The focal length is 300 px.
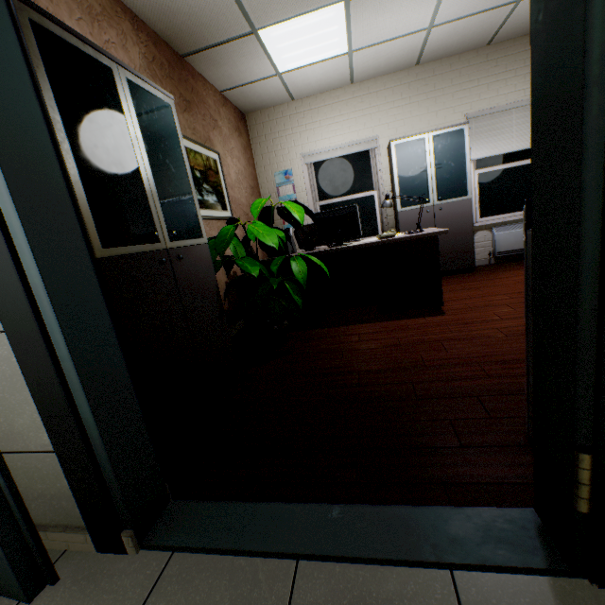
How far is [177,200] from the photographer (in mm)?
2104

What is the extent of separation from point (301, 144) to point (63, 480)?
18.1 ft

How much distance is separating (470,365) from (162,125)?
2.69 m

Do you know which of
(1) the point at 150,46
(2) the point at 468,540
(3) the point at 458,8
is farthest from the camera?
(3) the point at 458,8

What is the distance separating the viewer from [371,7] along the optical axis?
10.6 ft

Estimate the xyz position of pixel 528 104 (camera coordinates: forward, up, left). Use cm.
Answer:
(455, 298, -341)

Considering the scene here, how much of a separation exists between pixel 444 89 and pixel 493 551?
5.86 meters

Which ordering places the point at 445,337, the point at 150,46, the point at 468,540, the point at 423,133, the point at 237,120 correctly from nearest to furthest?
the point at 468,540, the point at 445,337, the point at 150,46, the point at 423,133, the point at 237,120

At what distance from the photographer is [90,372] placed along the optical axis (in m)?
1.08

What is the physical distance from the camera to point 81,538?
123 cm

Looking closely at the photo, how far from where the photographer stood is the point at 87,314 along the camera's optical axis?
1.10 meters

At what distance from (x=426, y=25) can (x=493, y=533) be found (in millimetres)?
5100

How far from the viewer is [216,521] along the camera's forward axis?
48.8 inches

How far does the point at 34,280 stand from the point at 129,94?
1.41 meters

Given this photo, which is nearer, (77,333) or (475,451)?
(77,333)

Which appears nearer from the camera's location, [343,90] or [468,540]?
[468,540]

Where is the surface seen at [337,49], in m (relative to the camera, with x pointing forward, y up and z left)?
(3.91, 3.27, -0.45)

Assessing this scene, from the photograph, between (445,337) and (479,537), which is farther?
(445,337)

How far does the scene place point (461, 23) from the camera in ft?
12.6

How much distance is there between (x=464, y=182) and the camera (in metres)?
4.56

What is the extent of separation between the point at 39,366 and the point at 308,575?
3.77 ft

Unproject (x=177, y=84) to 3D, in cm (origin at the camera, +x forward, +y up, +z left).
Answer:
(332, 239, 137)

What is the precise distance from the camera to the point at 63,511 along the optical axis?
4.07ft
